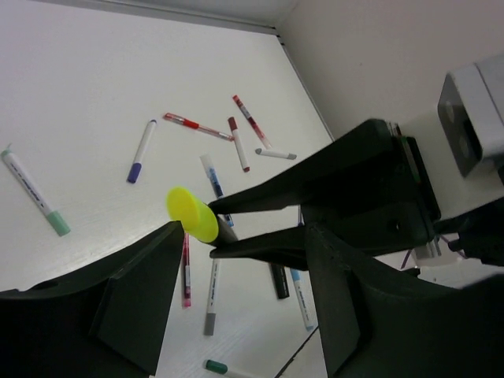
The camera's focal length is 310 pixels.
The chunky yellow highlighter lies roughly 3.1 cm from the fingertips.
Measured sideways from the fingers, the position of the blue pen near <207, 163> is 7.8 cm left.
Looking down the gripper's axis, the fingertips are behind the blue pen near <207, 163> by 32.1 cm.
